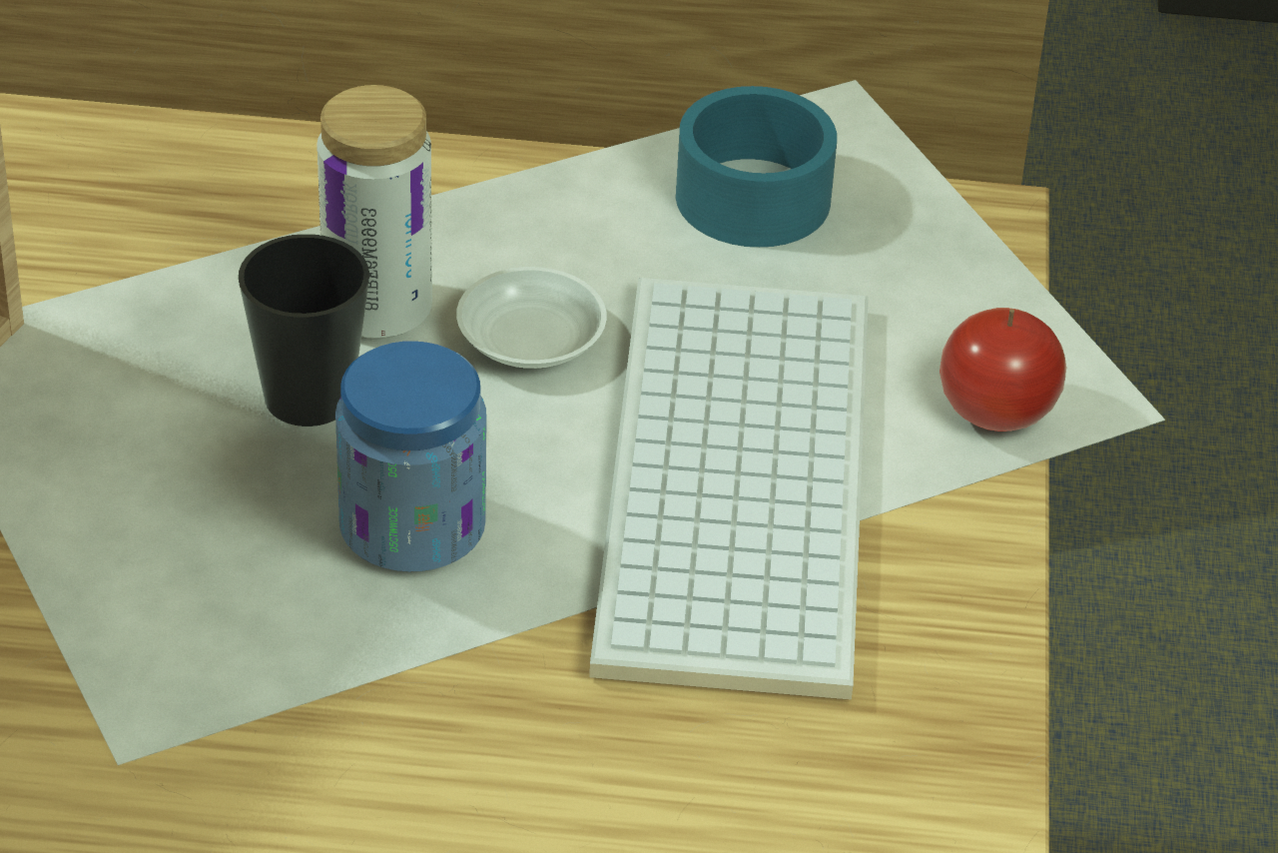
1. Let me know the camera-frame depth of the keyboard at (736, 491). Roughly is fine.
5 feet
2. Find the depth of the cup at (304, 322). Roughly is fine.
5 feet
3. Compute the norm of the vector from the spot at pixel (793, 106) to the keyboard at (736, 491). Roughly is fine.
1 foot
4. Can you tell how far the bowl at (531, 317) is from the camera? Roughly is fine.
6 feet
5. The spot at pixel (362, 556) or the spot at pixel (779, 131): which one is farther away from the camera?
the spot at pixel (779, 131)
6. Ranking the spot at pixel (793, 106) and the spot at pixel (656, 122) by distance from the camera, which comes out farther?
the spot at pixel (656, 122)
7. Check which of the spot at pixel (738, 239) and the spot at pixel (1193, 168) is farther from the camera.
the spot at pixel (1193, 168)
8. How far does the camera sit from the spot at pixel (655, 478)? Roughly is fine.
5 feet
